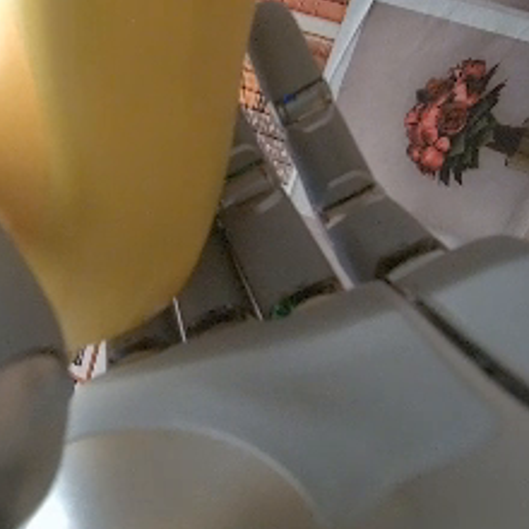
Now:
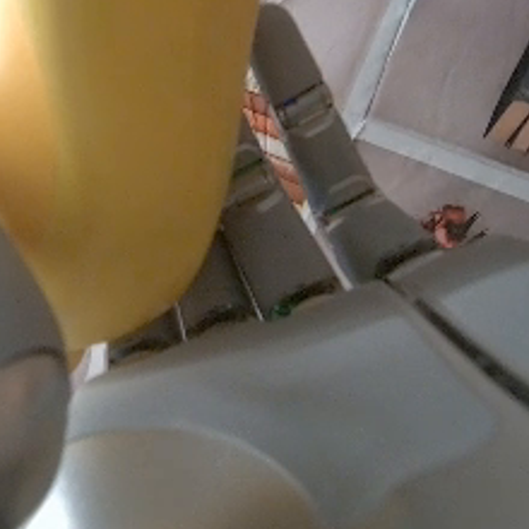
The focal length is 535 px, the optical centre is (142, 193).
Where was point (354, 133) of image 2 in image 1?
out of view
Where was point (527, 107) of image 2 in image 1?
out of view
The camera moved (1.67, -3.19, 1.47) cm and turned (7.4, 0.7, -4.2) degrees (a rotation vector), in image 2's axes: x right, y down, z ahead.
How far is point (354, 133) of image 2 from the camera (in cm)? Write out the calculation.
In image 1: out of view, so can't triangulate
Depth by eye ≈ 44.3 cm
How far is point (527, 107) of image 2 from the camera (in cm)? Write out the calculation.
In image 1: out of view, so can't triangulate
Depth by eye ≈ 39.8 cm
